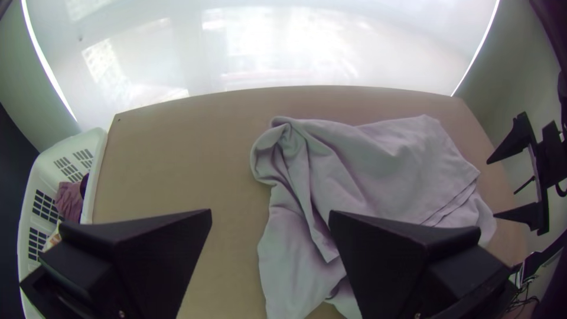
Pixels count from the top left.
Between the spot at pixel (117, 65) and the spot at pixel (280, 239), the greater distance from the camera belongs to the spot at pixel (117, 65).
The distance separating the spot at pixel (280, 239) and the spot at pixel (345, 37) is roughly 62.1 cm.
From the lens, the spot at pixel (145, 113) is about 38.7 cm away.
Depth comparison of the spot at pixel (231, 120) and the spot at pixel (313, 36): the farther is the spot at pixel (313, 36).
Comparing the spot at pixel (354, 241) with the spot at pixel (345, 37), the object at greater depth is the spot at pixel (345, 37).
